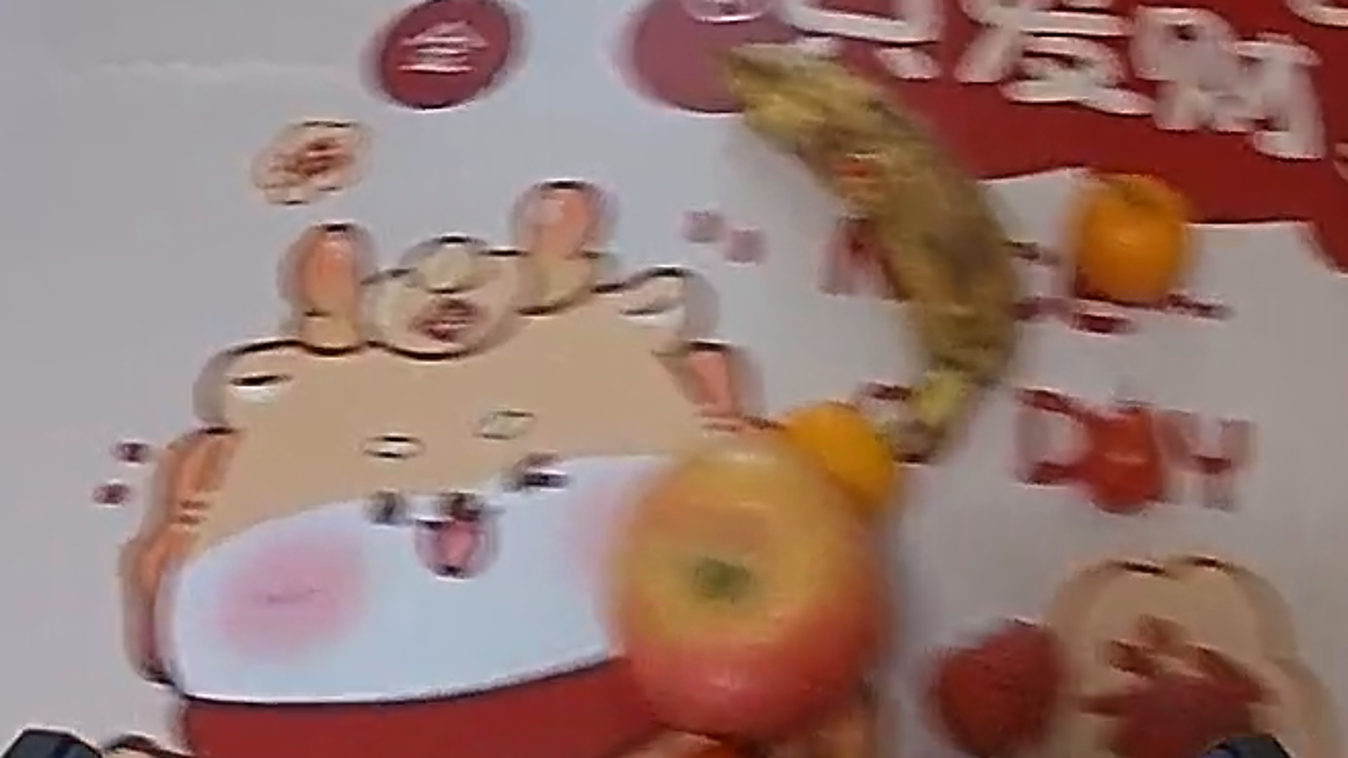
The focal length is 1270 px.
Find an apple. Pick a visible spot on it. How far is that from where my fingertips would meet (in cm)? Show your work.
Where the fingertips would meet: pixel (629, 717), depth ≈ 13.1 cm
Apple: pixel (755, 590), depth ≈ 26.5 cm
Forward = object depth - fingertip depth = 26.5 - 13.1 = 13.4 cm
Right of the fingertips ≈ 2.6 cm
Down from the fingertips ≈ 0.8 cm
Straight-line distance = √(forward² + right² + down²) = √(13.4² + 2.6² + 0.8²) = 13.7 cm
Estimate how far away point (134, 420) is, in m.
0.357
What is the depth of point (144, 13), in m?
0.470
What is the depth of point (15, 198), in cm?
41.3
